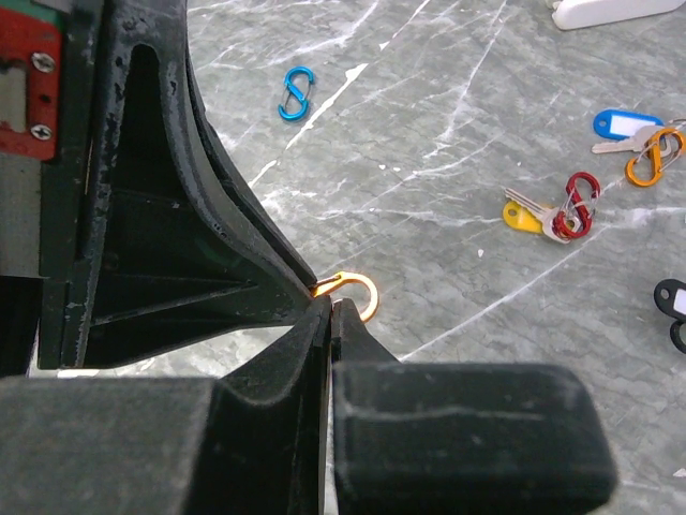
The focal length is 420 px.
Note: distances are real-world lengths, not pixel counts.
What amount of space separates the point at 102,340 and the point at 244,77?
28.9 centimetres

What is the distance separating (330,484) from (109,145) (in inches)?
2.59

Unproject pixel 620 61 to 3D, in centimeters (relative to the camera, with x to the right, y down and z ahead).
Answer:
(21.0, -15.0, 32.5)

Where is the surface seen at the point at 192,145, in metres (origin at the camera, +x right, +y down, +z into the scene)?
(-0.030, -0.021, 0.079)

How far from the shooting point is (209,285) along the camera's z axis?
125mm

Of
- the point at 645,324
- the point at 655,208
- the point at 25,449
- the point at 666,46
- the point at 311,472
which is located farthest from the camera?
the point at 666,46

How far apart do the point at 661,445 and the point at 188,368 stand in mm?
281

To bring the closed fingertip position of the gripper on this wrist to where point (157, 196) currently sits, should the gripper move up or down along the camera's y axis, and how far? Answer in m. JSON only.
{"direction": "up", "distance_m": 0.029}

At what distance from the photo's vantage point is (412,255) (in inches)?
11.11

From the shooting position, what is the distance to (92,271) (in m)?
0.09

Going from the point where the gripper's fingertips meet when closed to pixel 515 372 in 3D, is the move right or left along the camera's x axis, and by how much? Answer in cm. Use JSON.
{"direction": "right", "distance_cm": 1.6}

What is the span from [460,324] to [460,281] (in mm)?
28

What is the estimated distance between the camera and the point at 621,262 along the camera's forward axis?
0.27 metres

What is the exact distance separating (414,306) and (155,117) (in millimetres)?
216

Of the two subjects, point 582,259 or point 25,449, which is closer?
point 25,449

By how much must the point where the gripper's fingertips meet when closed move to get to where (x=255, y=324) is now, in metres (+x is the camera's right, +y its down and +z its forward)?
(-0.031, 0.008, 0.001)

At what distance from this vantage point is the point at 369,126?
0.32m

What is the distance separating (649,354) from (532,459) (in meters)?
0.28

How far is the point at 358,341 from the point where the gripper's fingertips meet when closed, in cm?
5.0

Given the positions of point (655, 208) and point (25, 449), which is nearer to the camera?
point (25, 449)

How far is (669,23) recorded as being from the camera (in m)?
0.34

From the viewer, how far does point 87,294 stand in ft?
0.30

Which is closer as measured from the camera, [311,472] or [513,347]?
[311,472]

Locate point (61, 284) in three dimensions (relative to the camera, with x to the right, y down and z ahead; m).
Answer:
(-0.061, 0.006, 0.088)

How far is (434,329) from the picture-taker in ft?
0.87

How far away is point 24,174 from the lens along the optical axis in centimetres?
6.3

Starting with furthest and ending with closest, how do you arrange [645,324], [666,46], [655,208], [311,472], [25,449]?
[666,46] > [655,208] > [645,324] > [311,472] > [25,449]
